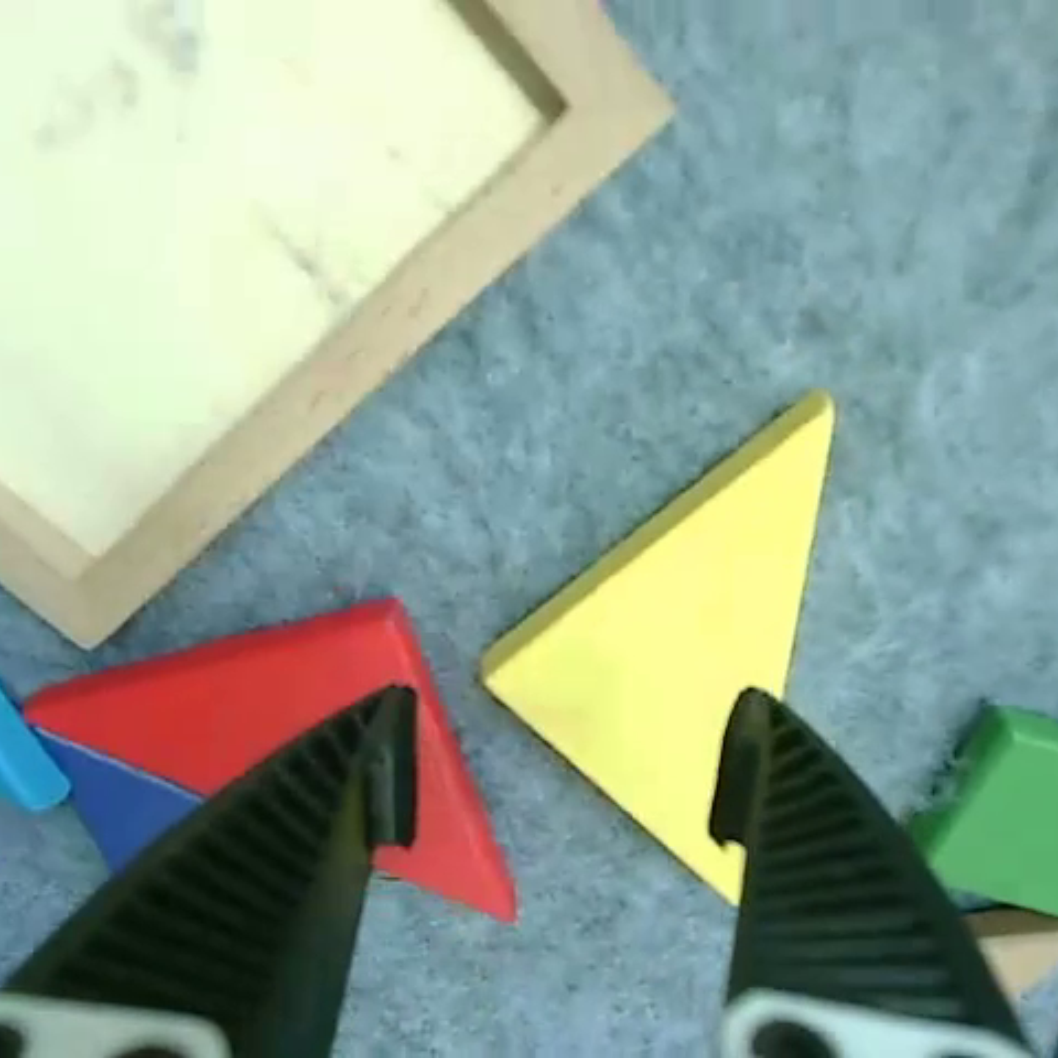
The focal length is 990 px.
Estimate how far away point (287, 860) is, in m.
0.093
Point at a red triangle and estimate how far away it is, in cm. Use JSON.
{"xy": [199, 715], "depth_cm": 16.6}
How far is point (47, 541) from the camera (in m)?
0.159
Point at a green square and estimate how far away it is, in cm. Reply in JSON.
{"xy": [1045, 827], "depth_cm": 17.0}
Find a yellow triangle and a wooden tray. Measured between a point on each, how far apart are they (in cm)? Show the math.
Yellow triangle: at (629, 666), depth: about 15.9 cm
Wooden tray: at (91, 254), depth: about 14.2 cm
Offset in the image plane: about 10.0 cm
Depth offset = 15.9 - 14.2 = 1.7 cm
Straight-line distance = sqrt(offset in the image plane^2 + depth offset^2) = sqrt(10.0^2 + 1.7^2) = 10.1 cm
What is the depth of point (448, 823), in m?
0.173
